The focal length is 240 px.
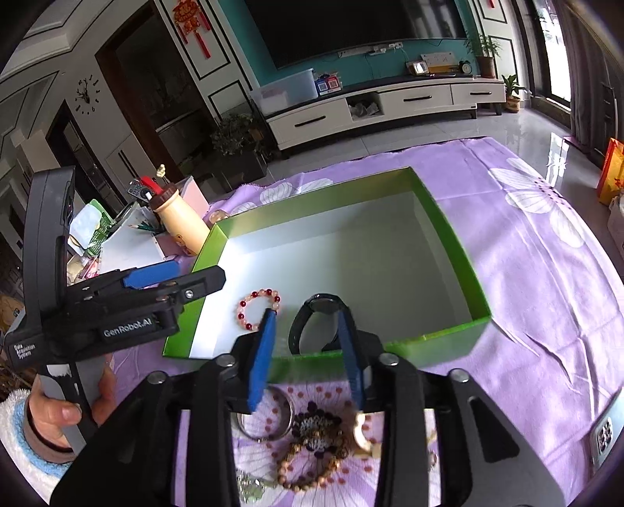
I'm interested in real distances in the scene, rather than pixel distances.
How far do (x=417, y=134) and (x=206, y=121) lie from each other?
3.10 metres

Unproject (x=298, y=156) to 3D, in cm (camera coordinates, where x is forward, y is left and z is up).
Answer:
(178.4, 7.3, 76.9)

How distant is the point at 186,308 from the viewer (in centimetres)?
23.6

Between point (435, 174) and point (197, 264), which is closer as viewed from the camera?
point (197, 264)

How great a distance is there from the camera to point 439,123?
148.0 cm

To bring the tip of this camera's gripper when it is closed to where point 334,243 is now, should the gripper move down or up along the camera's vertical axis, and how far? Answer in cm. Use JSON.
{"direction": "up", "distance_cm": 5.0}

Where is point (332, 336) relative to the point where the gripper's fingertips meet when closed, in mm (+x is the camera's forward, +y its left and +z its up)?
(94, -23, -44)

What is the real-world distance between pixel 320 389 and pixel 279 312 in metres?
0.10

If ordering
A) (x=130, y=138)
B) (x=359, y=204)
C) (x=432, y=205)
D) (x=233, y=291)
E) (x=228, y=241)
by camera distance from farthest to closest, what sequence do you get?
(x=130, y=138), (x=228, y=241), (x=233, y=291), (x=359, y=204), (x=432, y=205)

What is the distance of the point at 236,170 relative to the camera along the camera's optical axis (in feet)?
5.48

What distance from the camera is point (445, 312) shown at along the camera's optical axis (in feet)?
0.64

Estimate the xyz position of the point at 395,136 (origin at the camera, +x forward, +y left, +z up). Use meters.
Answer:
(1.510, -0.631, 0.852)

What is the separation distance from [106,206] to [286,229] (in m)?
3.67

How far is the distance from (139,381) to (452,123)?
2179mm

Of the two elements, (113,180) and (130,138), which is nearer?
(130,138)

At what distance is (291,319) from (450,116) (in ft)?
6.72

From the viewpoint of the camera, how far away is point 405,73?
1.46 m

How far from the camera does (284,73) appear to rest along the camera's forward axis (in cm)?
153.2

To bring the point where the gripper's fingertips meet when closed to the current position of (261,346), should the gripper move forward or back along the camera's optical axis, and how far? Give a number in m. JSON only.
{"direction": "back", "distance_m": 0.035}

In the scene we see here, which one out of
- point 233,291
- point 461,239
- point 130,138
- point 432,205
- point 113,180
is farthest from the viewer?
point 113,180

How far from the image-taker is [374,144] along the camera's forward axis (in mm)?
1507

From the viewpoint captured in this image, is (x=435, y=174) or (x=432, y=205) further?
(x=435, y=174)

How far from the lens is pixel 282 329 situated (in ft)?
0.82

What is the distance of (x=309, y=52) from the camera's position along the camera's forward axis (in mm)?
1360

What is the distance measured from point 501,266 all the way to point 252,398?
0.27m

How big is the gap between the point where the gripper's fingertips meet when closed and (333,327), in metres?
0.11

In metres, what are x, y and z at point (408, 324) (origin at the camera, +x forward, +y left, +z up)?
(0.203, -0.094, -0.065)
